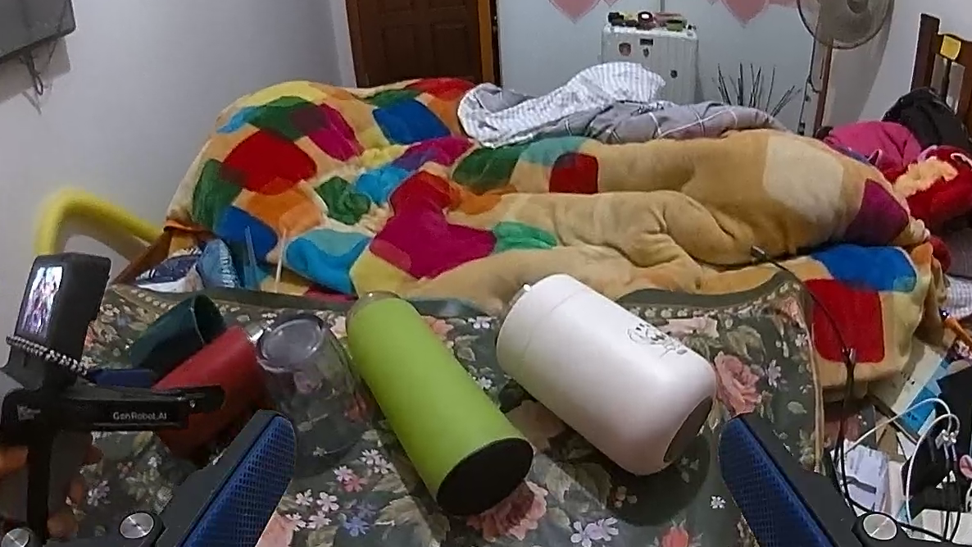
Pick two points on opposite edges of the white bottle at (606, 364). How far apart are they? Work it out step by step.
True span ~ 8.0 cm
Opposite edges: (567, 424), (638, 317)
Span in the image = sqrt((638 - 567)**2 + (424 - 317)**2) = 128 px
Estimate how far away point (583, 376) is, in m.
0.296
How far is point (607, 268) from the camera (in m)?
0.659
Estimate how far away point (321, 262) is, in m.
0.688
